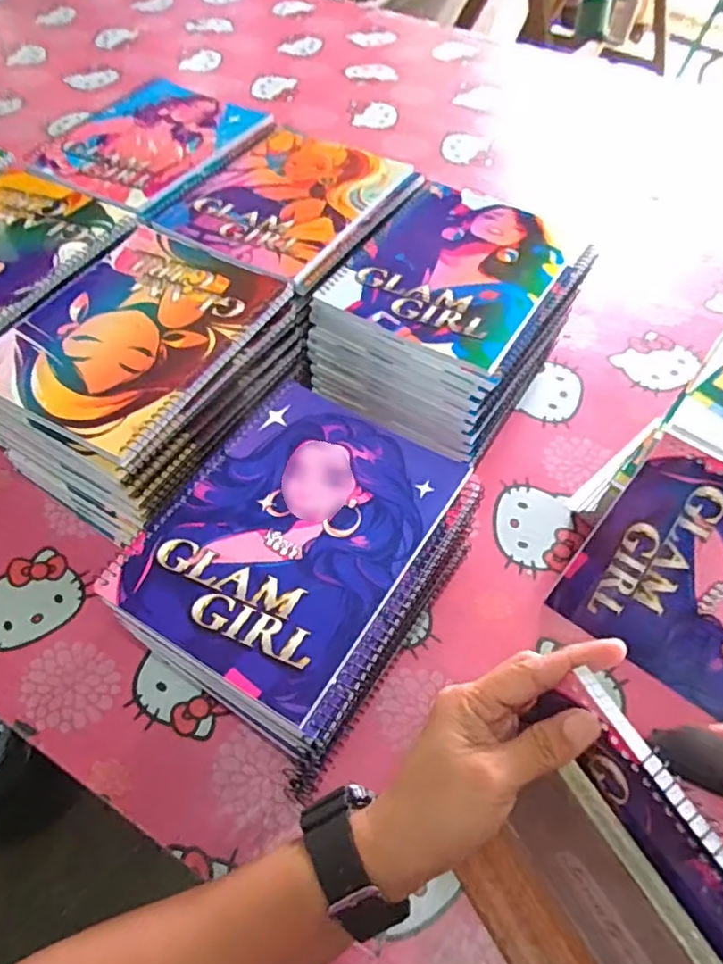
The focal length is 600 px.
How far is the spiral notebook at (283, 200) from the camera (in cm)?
53.1
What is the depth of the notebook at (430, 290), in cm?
48.0
